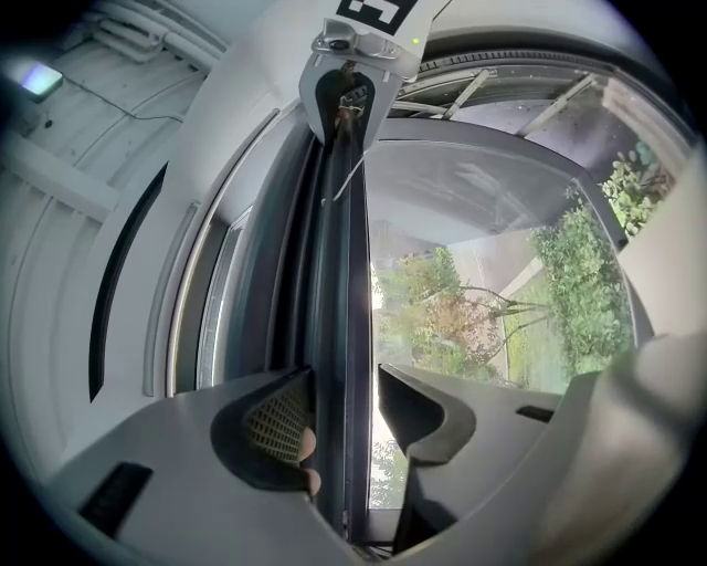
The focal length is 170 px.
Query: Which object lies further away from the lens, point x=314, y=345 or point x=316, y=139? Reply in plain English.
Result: Point x=316, y=139 lies farther out.
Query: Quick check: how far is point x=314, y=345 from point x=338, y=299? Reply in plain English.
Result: About 1.4 in.
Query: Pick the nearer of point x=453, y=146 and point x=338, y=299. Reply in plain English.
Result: Point x=338, y=299 is closer.
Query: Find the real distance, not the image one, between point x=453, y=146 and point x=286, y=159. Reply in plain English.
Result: Just about 16.0 in.
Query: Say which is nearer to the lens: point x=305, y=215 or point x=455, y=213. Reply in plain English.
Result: Closer: point x=305, y=215
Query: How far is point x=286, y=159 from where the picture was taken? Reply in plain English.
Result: Maybe 5.2 in.
